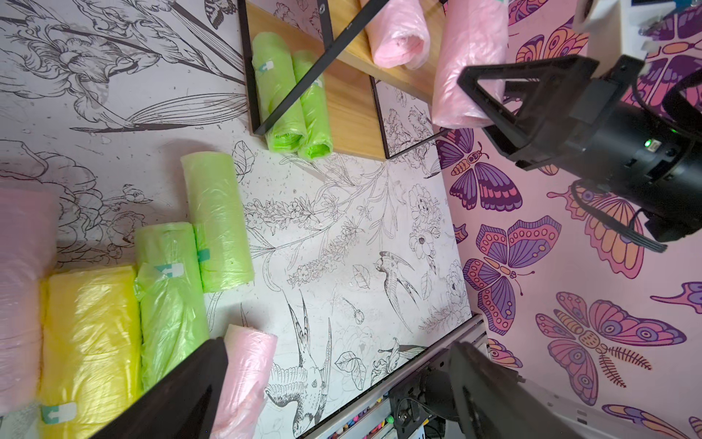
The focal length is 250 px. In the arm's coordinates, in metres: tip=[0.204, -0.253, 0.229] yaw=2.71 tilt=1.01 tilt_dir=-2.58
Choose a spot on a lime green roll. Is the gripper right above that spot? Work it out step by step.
Lime green roll: at (169, 284)
Where the gripper would land: (208, 325)
Error right in the picture: about -0.039 m
Error up in the picture: about 0.032 m
Picture right, in the arm's axes = (cos(yaw), sin(yaw)) = (cos(2.71), sin(2.71)) = (-0.908, 0.418)
Picture up, in the arm's axes = (-sin(yaw), cos(yaw)) = (-0.418, -0.908)
Move = error right * picture right + error up * picture up = -0.039 * (-0.908, 0.418) + 0.032 * (-0.418, -0.908) = (0.022, -0.045) m
New position = tip + move = (0.204, -0.253) + (0.022, -0.045) = (0.226, -0.298) m
Distance to move = sqrt(0.022^2 + (-0.045)^2) = 0.050 m
Lined up (within 0.02 m)? 0.050 >= 0.02, so no
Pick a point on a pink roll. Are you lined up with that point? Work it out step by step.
Pink roll: at (474, 40)
Where the gripper would land: (208, 325)
Error right in the picture: about 0.125 m
Error up in the picture: about 0.223 m
Picture right, in the arm's axes = (cos(yaw), sin(yaw)) = (cos(2.71), sin(2.71)) = (-0.908, 0.418)
Picture up, in the arm's axes = (-sin(yaw), cos(yaw)) = (-0.418, -0.908)
Move = error right * picture right + error up * picture up = 0.125 * (-0.908, 0.418) + 0.223 * (-0.418, -0.908) = (-0.207, -0.150) m
New position = tip + move = (0.204, -0.253) + (-0.207, -0.150) = (-0.003, -0.403) m
Distance to move = sqrt((-0.207)^2 + (-0.150)^2) = 0.256 m
Lined up (within 0.02 m)? 0.256 >= 0.02, so no
